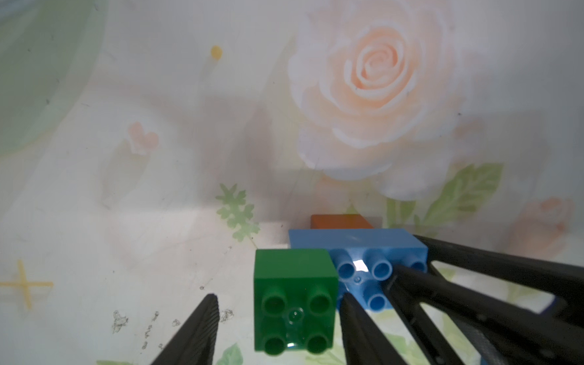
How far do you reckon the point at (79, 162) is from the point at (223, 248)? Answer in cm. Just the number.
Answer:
9.5
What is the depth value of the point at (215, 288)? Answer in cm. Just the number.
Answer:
14.5
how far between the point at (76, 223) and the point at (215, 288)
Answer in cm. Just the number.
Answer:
9.1
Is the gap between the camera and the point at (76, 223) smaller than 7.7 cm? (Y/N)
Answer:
N
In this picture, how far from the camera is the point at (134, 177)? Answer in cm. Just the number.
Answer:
12.6
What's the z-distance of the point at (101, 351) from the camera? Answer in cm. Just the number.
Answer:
14.7
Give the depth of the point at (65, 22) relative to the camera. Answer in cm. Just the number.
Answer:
10.8
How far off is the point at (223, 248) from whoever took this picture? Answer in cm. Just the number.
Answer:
14.0
